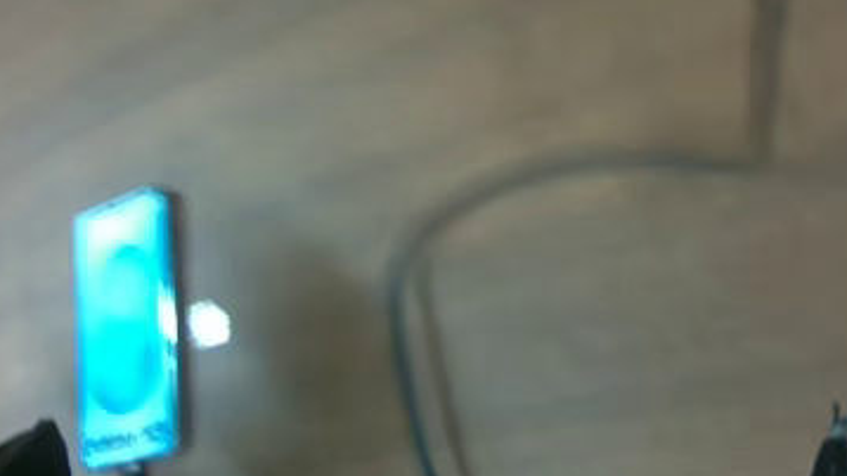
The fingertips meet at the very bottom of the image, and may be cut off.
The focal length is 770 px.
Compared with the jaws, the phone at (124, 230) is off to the left.
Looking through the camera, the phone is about 17.3 in away.
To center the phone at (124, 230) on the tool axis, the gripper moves 7.2 in left and 5.2 in down.
